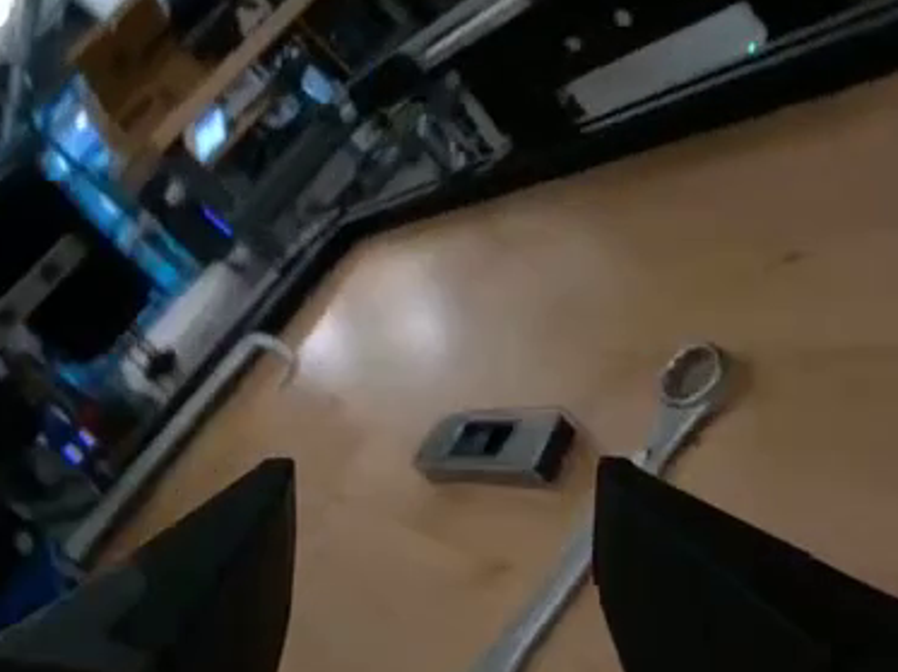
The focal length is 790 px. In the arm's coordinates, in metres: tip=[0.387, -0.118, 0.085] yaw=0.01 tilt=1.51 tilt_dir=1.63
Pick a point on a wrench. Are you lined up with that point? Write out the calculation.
Wrench: at (576, 574)
Going straight down, the gripper lands: below the picture
Gap right in the picture ≈ -0.024 m
Gap up in the picture ≈ 0.076 m
Picture right, in the arm's axes = (cos(yaw), sin(yaw)) = (cos(0.01), sin(0.01)) = (1.000, 0.010)
Picture up, in the arm's axes = (-sin(yaw), cos(yaw)) = (-0.010, 1.000)
Move = gap right × picture right + gap up × picture up = -0.024 × (1.000, 0.010) + 0.076 × (-0.010, 1.000) = (-0.025, 0.076) m
Goal = tip + move = (0.387, -0.118) + (-0.025, 0.076) = (0.362, -0.042) m
Distance to move = √((-0.025)² + 0.076²) = 0.080 m
Lined up (within 0.02 m)? 0.080 ≥ 0.02, so no
